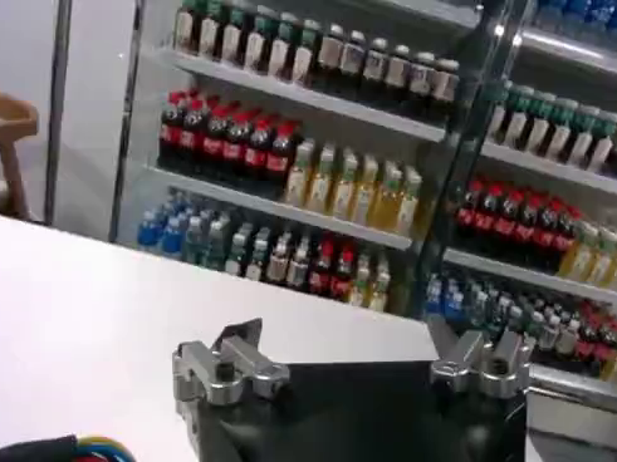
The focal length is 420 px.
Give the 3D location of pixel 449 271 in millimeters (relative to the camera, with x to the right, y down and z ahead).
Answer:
(534, 155, 1540)

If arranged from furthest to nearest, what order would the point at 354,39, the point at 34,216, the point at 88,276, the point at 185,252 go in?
the point at 34,216 → the point at 185,252 → the point at 354,39 → the point at 88,276

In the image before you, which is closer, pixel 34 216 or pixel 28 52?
pixel 28 52

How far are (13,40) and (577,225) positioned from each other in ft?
7.724

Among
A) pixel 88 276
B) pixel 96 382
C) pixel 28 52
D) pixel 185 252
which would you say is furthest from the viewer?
pixel 28 52

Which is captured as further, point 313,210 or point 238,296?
point 313,210

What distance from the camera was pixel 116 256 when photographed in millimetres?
610

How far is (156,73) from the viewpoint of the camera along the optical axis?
1490mm

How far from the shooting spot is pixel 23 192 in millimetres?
1550

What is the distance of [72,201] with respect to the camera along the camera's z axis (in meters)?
2.054

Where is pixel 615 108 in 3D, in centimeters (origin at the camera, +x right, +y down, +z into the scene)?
(113.8, -45.5, 146.2)

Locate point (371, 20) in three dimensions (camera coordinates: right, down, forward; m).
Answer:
(0.222, -0.737, 1.456)

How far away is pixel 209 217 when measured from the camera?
4.793 ft

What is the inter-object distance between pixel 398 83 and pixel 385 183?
30.7 centimetres

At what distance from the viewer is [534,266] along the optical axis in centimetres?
134.7

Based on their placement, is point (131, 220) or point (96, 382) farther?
point (131, 220)

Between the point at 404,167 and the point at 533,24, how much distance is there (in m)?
0.568

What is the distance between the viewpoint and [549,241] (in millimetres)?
1321

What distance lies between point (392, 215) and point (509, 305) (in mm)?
528

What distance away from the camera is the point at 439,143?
1.308 meters

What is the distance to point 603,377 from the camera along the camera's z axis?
1.424m

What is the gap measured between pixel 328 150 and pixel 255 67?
0.333 meters

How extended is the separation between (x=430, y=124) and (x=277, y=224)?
663 mm
